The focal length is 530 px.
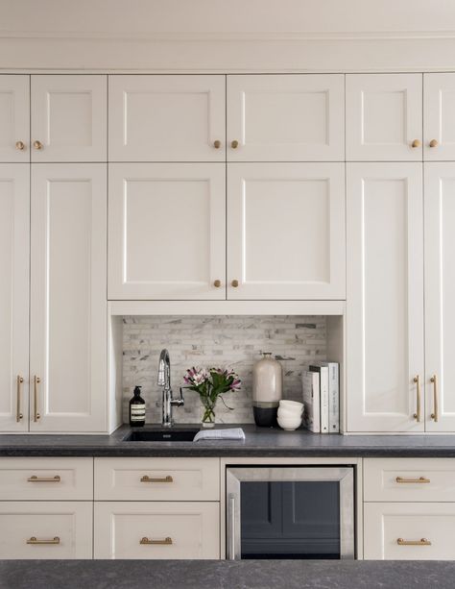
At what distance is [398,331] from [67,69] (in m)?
1.91

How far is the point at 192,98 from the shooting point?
245cm

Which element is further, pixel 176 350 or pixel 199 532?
pixel 176 350

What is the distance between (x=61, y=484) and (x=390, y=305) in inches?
63.3

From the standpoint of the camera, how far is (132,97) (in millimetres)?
2443

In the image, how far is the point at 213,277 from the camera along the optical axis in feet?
7.97

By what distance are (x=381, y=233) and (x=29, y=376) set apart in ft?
5.63

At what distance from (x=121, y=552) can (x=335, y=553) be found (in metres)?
0.86

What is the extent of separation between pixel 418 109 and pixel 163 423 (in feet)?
6.27

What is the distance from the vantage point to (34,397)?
7.84ft

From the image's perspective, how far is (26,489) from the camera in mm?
2193

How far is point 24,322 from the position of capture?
241cm

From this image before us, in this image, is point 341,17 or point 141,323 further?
point 141,323

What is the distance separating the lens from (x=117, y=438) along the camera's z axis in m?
2.34

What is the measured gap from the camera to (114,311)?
2.42m

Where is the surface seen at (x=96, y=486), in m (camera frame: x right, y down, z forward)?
(-0.53, 0.78, 2.18)

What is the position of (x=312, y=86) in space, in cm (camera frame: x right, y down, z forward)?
(39, -95, 243)

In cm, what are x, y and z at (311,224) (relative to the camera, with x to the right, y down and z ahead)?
(38, -32, 243)

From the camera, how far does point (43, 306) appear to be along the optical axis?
2.40 meters

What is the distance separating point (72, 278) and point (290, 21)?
4.86 ft
